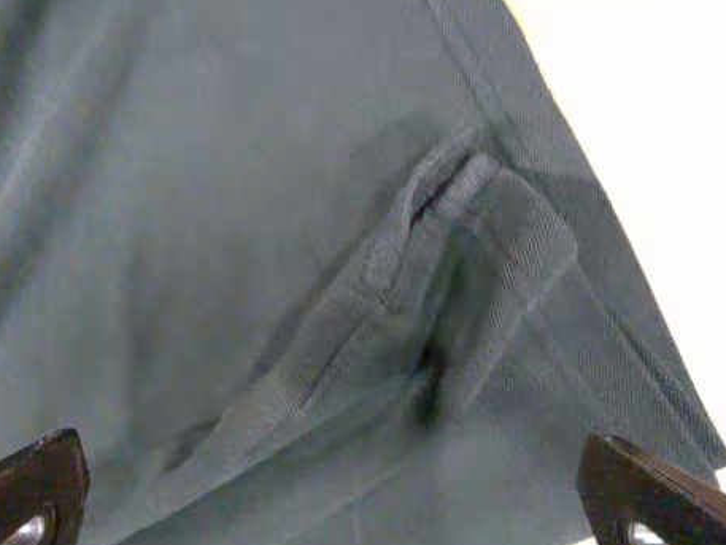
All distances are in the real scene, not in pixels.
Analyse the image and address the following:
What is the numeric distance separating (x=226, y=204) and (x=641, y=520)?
13.4 cm

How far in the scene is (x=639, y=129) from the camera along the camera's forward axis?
0.14 metres

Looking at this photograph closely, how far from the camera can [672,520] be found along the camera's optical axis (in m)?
0.07

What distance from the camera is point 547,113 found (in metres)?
0.15

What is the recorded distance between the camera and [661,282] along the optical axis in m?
0.14

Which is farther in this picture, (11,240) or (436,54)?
(11,240)

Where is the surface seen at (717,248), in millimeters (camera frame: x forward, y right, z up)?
(142, 96, 7)

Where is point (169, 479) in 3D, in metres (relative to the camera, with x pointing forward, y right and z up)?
(0.175, -0.067, -0.071)

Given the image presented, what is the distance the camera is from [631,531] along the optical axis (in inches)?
3.28

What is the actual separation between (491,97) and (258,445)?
0.428 feet

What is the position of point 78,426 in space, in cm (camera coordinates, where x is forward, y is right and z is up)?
(18.0, -10.2, -5.5)

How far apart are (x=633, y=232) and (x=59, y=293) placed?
185 millimetres

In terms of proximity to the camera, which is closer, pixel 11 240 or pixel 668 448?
pixel 668 448

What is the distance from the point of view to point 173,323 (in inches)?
6.72

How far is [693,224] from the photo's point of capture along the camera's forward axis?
0.14 metres

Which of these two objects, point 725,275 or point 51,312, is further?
point 51,312

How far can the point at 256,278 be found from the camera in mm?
165

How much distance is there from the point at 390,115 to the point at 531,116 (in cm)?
4.0

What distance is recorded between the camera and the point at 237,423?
0.17 metres

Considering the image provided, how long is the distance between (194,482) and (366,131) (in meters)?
0.13

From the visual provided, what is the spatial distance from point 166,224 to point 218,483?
0.292 feet
